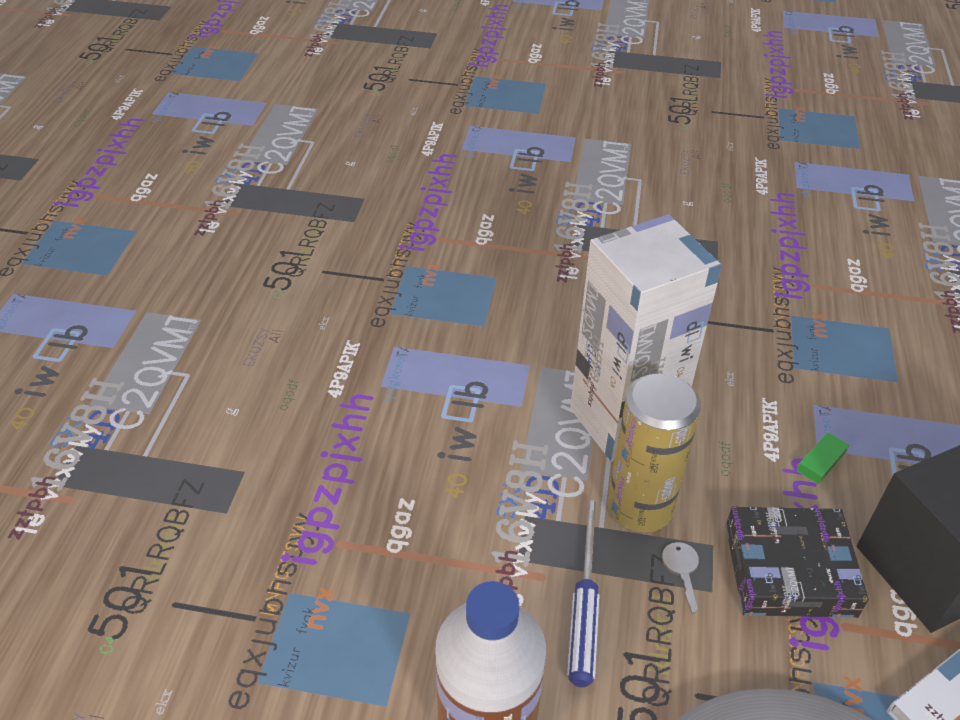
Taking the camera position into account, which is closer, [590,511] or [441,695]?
[441,695]

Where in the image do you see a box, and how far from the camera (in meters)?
[795, 562], 0.723 meters

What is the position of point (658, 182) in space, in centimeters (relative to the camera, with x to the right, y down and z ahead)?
(20.1, -20.0, 110.0)

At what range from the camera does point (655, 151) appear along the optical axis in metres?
1.143

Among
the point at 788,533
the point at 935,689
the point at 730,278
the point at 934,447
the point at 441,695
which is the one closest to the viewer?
the point at 441,695

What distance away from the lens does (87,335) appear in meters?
0.917

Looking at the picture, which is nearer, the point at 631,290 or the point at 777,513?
the point at 631,290

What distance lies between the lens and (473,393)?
87.3 centimetres

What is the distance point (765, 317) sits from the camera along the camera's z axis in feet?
3.108

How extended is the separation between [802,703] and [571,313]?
42.1cm

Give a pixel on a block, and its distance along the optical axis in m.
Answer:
[822,458], 0.813 m

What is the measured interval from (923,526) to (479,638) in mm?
342

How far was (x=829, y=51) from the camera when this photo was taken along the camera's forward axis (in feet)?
4.315

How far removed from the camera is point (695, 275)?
701 mm

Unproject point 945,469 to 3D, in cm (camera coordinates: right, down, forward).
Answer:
(33.3, 7.8, 69.9)

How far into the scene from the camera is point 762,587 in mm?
707

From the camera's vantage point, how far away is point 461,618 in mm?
568

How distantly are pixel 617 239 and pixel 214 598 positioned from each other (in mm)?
401

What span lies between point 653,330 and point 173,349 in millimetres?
452
